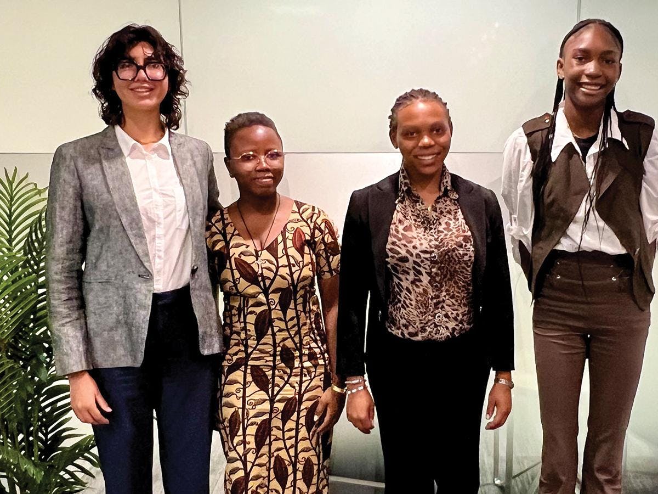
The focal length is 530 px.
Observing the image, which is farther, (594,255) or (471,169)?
(471,169)

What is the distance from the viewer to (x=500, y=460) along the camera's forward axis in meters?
2.49

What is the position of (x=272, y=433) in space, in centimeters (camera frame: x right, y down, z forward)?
(-17, 56, 161)

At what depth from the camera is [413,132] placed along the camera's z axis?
144 centimetres

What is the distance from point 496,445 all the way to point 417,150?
1.66 m

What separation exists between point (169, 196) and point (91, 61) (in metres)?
1.32

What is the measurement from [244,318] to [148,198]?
0.45m

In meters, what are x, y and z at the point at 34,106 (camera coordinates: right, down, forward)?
(-1.33, -0.64, 2.49)

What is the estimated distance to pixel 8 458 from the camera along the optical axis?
185 cm

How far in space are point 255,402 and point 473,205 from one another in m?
0.87

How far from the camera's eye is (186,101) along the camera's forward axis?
2.43m

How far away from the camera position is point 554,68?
2370 mm

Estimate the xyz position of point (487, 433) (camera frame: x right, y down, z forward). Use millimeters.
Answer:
(760, 893, 2510)

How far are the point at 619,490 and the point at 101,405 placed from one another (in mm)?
1631

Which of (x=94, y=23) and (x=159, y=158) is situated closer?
(x=159, y=158)

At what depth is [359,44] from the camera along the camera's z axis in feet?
7.79

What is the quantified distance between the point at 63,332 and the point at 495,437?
1.90m

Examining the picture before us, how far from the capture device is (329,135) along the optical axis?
2.42m

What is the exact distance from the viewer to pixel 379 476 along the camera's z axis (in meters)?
2.60

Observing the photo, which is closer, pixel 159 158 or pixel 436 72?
pixel 159 158

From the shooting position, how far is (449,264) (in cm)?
148
